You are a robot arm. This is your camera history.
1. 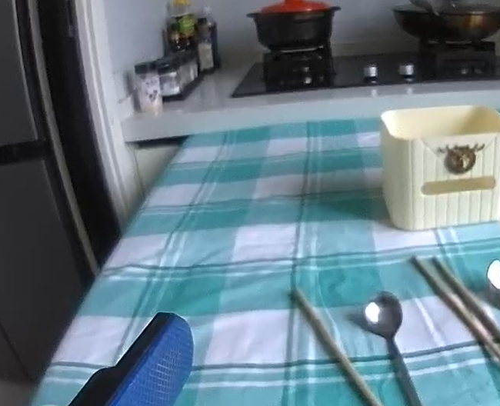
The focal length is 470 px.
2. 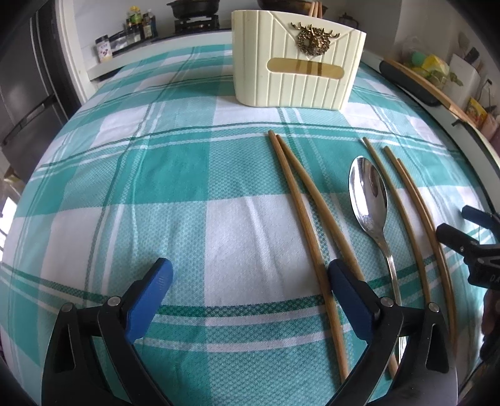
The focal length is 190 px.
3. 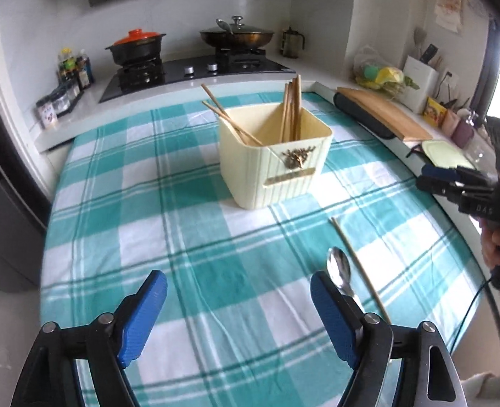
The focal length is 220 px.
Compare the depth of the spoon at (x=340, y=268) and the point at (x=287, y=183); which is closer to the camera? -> the spoon at (x=340, y=268)
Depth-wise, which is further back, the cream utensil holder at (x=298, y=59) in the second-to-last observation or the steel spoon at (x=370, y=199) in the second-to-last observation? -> the cream utensil holder
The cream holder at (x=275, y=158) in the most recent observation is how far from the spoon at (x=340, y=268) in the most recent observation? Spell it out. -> one hundred eighty millimetres
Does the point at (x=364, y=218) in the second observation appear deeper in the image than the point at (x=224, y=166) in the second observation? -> no
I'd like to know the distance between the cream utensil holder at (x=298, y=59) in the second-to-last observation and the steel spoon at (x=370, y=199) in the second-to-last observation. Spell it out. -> one hundred sixty-seven millimetres
